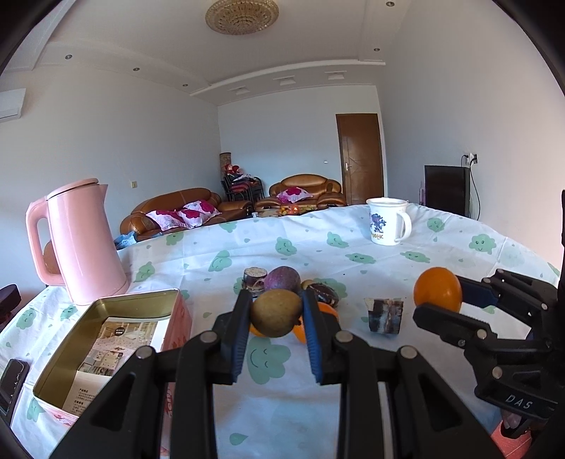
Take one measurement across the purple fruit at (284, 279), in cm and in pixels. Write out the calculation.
Actual span ~ 4.7 cm
Edges: (265, 278), (300, 280)
Span in the image = sqrt((300 - 265)**2 + (280 - 278)**2) = 35 px
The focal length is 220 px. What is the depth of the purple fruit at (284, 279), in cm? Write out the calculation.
Distance = focal length * actual span / span in the image = 220 * 4.7 / 35 = 29.5 cm
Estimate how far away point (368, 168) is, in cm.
393.0
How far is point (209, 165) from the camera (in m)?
4.096
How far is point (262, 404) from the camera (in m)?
0.140
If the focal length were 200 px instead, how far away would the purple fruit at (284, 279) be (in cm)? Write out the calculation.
Distance = focal length * actual span / span in the image = 200 * 4.7 / 35 = 26.9 cm
